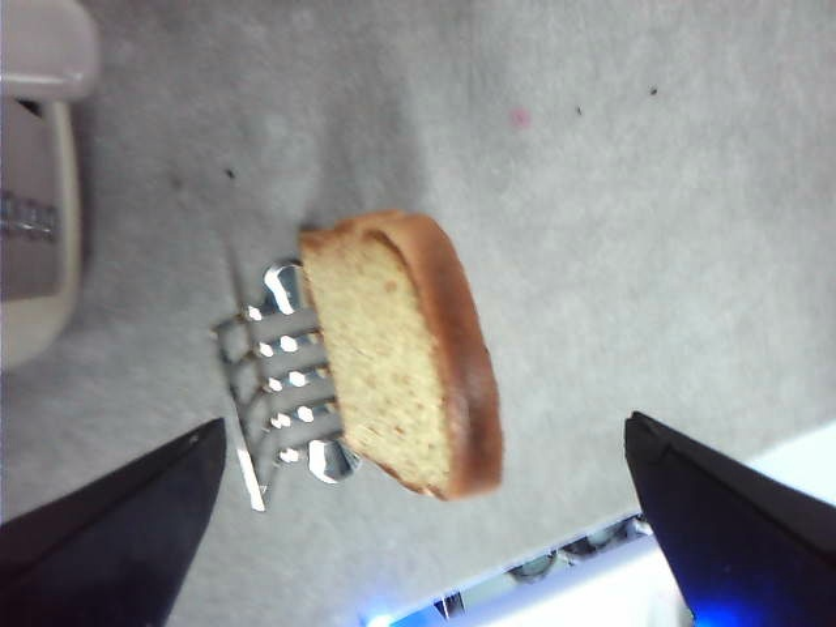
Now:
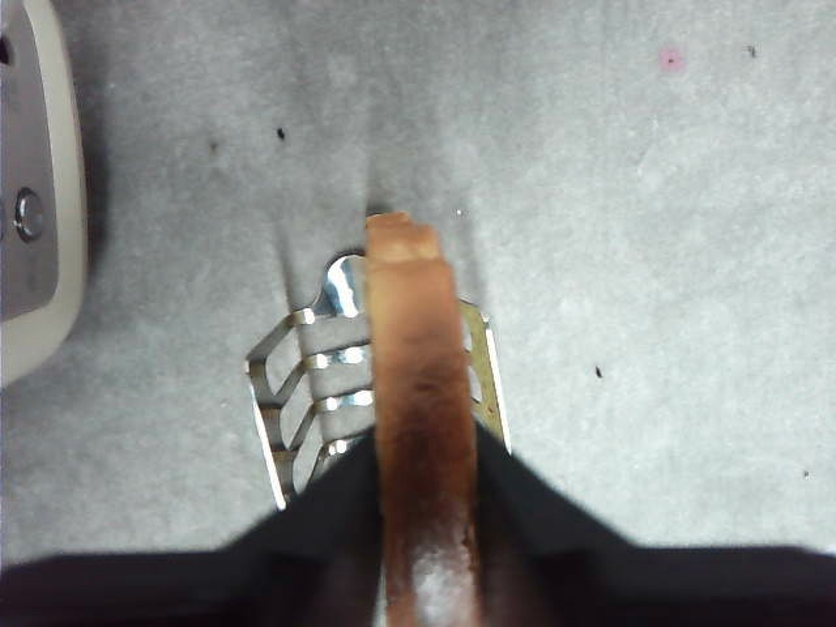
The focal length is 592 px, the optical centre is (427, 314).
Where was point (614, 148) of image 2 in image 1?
[484, 181]
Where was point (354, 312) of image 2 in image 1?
[290, 310]
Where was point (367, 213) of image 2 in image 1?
[300, 231]
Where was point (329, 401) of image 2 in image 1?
[274, 383]
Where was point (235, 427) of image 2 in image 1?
[195, 408]
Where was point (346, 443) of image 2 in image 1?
[289, 417]
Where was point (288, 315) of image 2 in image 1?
[237, 314]
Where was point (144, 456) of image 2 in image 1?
[119, 434]
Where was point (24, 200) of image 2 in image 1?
[49, 213]
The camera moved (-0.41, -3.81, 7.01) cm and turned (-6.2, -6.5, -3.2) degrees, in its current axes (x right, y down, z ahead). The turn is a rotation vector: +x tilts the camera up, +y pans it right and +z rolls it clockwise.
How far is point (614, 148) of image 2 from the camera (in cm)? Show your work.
Match in image 1: (484, 181)
Lens distortion: small
With the camera's turn undone = (484, 181) rotated by (6.2, 6.5, 3.2) degrees = (565, 114)
Parallax in x = 565 - 614 = -49 px
Pixels from centre = 565 - 427 = 138 px
Depth = (focal length * move right - pixels from centre * move ahead) / parallax = (592 * (-0.41) - 138 * 7.01) / (-49) = (-242.72 - 967.38) / (-49) = -1210.1 / (-49) = 24.7 cm
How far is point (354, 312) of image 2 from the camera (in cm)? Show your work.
Match in image 1: (290, 310)
Lens distortion: small
With the camera's turn undone = (290, 310) rotated by (6.2, 6.5, 3.2) degrees = (361, 241)
Parallax in y = 241 - 312 = -71 px
Pixels from centre = 241 - 314 = -73 px
Depth = (focal length * move down - pixels from centre * move ahead) / parallax = (592 * (-3.81) - (-73) * 7.01) / (-71) = (-2255.52 - (-511.73)) / (-71) = -1743.79 / (-71) = 24.6 cm
